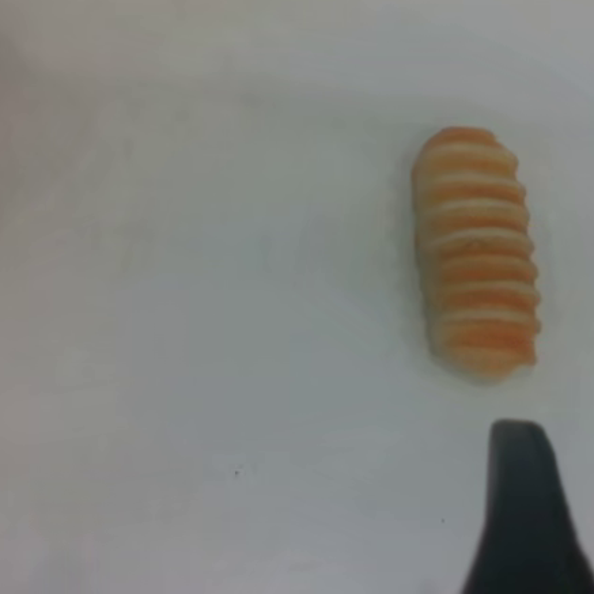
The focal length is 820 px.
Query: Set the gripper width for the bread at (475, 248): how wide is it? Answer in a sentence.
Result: The span of the bread at (475, 248) from edge to edge is 6.1 centimetres.
